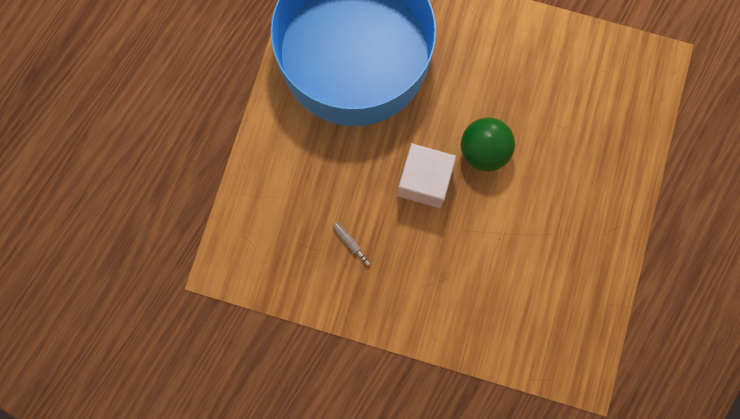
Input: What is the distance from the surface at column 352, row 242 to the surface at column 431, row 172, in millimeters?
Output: 85
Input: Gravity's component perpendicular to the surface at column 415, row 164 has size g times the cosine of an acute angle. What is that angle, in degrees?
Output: 0
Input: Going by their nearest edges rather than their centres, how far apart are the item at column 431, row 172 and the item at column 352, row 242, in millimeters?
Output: 50
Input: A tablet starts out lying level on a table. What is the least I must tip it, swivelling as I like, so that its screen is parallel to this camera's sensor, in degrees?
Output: 10
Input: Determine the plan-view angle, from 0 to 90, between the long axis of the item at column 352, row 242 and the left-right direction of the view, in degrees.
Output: 50
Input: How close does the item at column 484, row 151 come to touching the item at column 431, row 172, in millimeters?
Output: 8
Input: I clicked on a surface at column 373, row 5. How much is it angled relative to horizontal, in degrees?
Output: 0
